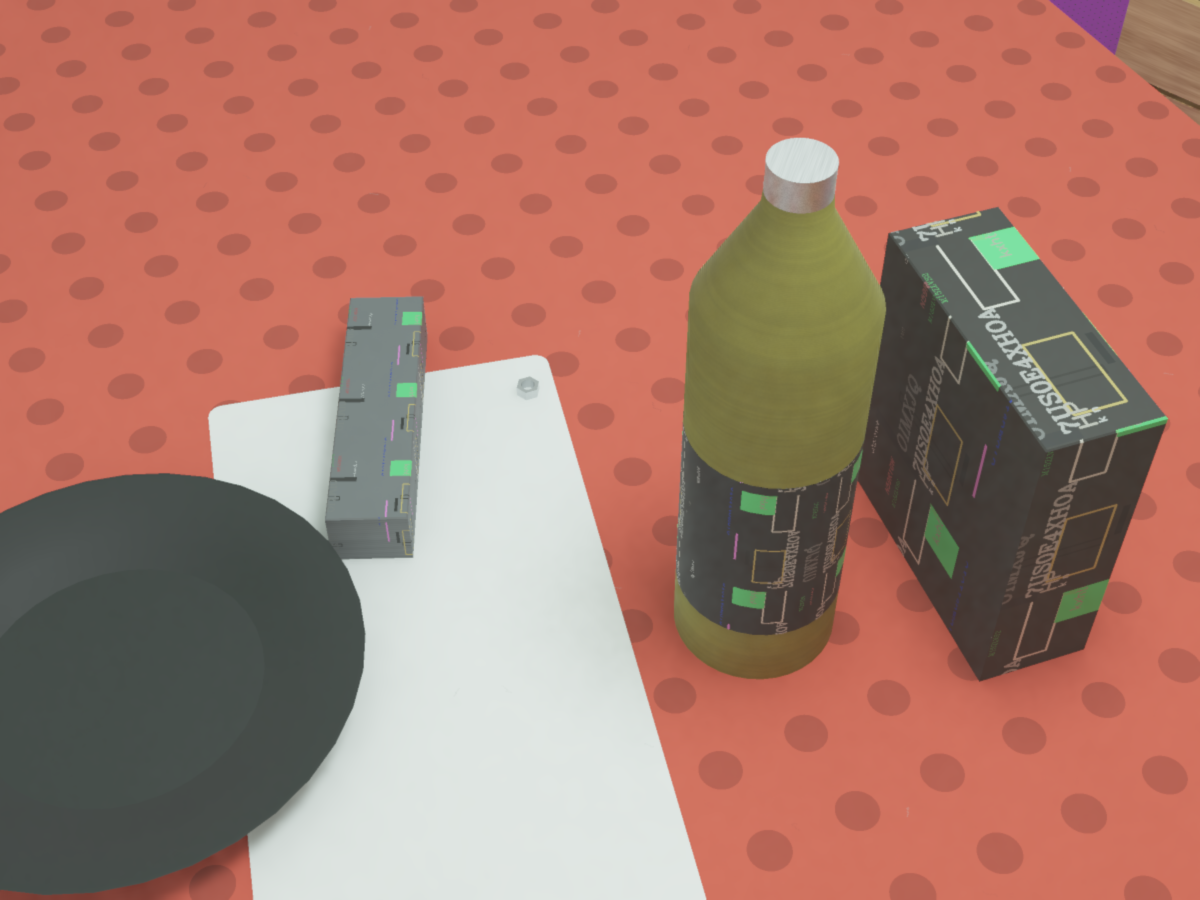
> From the camera, how far is point 1197,257?
A. 110.9 cm B. 380.0 cm C. 205.3 cm D. 59.9 cm
A
> Between the plate @ 161,675 and the nut @ 527,392, which is nearer the lens?
A. the plate B. the nut
A
> please estimate depth for point 788,15
A. 130.6 cm B. 92.0 cm C. 185.3 cm
A
> Which is nearer to us in this shot, point 411,215 or the box @ 1001,441?
A. point 411,215 B. the box @ 1001,441
B
> How far is point 951,351 from me, looking through this camera?
A. 81.1 cm B. 154.4 cm
A
